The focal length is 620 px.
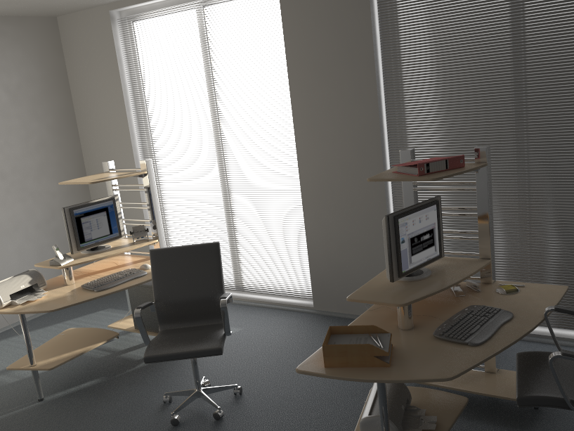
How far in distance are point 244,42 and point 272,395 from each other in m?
3.10

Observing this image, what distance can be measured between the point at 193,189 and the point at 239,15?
172 centimetres

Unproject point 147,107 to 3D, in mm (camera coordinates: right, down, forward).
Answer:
(-1392, -1075, 6266)

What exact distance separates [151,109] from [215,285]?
2674 millimetres

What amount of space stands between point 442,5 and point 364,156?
125cm

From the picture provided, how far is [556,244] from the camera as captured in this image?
441cm

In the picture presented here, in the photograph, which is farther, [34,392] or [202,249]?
[34,392]

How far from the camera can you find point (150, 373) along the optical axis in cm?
479

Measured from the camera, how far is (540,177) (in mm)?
4356

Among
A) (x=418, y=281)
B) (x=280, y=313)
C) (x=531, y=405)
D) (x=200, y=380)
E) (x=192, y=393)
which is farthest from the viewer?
(x=280, y=313)

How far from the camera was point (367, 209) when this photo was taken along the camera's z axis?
16.7ft

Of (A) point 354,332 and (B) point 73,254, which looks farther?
(B) point 73,254

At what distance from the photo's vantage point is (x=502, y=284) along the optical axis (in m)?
3.71

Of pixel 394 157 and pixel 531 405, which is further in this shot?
pixel 394 157

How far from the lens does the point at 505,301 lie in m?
3.47

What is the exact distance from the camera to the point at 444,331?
122 inches

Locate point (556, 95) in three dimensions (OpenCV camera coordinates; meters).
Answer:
(1.81, -0.81, 4.18)

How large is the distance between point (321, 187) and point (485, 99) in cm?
152

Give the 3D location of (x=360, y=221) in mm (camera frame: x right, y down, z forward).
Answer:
(606, 47, 5159)

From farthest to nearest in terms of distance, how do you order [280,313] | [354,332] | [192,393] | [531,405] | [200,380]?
1. [280,313]
2. [200,380]
3. [192,393]
4. [354,332]
5. [531,405]

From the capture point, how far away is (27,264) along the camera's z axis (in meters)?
6.36

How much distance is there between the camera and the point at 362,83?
15.9 feet

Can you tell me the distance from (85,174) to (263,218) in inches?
90.2
